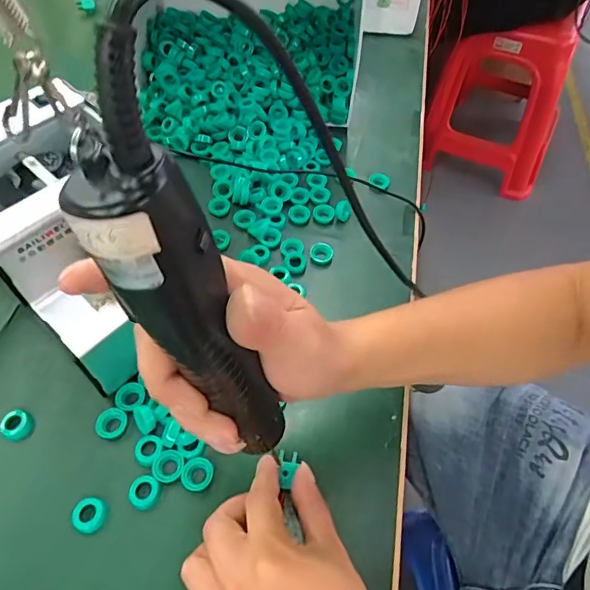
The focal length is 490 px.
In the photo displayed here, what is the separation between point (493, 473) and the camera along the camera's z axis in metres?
0.51

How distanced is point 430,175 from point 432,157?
0.184ft

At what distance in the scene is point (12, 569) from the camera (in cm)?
34.7

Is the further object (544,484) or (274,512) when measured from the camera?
(544,484)

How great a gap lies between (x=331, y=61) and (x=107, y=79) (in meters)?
0.49

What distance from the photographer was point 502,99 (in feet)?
5.15

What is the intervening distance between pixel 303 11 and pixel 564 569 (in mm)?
631

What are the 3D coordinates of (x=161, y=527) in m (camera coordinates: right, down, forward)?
(-0.090, 0.157, 0.354)

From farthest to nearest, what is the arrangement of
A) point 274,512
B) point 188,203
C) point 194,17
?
1. point 194,17
2. point 274,512
3. point 188,203

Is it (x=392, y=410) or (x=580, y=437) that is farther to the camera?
(x=580, y=437)

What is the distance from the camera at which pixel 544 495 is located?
48.3 cm

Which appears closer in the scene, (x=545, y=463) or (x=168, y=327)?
(x=168, y=327)

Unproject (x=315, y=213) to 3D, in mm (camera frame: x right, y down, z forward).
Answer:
(22, -88, 506)

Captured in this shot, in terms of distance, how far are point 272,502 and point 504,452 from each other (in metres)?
0.30

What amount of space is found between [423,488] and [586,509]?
0.17m

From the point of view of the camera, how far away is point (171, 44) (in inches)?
22.14

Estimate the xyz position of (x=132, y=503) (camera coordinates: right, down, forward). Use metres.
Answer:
(-0.112, 0.143, 0.361)

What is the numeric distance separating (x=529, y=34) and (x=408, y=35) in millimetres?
604

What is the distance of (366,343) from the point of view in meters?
0.29

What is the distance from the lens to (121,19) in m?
0.12

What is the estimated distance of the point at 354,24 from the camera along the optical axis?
1.831ft

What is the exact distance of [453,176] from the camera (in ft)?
4.58

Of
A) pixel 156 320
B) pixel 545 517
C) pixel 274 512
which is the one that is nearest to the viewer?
pixel 156 320
